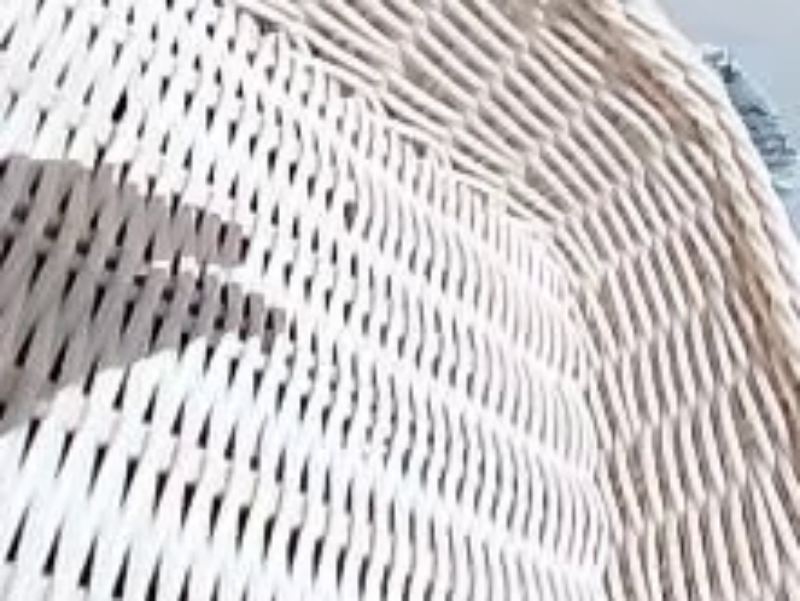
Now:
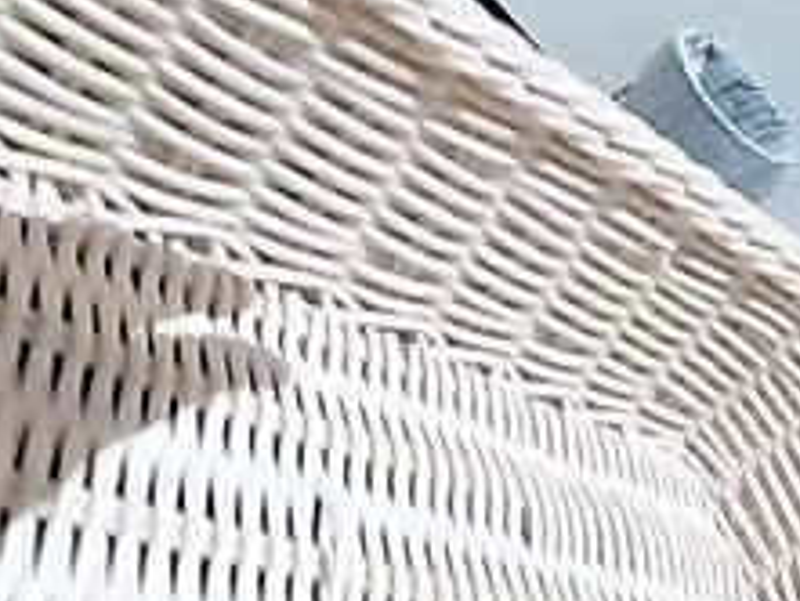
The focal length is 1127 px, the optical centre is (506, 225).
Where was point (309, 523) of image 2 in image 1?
[108, 105]
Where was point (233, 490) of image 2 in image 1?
[32, 43]
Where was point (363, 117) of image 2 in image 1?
out of view
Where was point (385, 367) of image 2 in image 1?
[233, 36]
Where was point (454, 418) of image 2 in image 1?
[297, 104]
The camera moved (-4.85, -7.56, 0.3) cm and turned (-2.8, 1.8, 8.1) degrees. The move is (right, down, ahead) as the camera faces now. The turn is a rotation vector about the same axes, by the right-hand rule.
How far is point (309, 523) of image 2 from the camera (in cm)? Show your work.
In image 1: (108, 105)
Lens distortion: small
Without the rotation = (108, 105) rotated by (2.8, -1.8, -8.1) degrees = (48, 108)
Disparity in y = 108 − 523 = -415 px
Pixels from centre = 108 − 225 = -117 px
Depth = (focal length × move down − pixels from centre × move ahead) ÷ disparity = (1127 × (-7.56) − (-117) × 0.3) ÷ (-415) = (-8520.12 − (-35.1)) ÷ (-415) = -8485.02 ÷ (-415) = 20.4 cm
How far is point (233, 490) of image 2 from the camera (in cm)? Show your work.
In image 1: (32, 43)
Lens distortion: small
Without the rotation = (32, 43) rotated by (2.8, -1.8, -8.1) degrees = (-39, 56)
Disparity in y = 56 − 490 = -434 px
Pixels from centre = 56 − 225 = -169 px
Depth = (focal length × move down − pixels from centre × move ahead) ÷ disparity = (1127 × (-7.56) − (-169) × 0.3) ÷ (-434) = (-8520.12 − (-50.7)) ÷ (-434) = -8469.42 ÷ (-434) = 19.5 cm
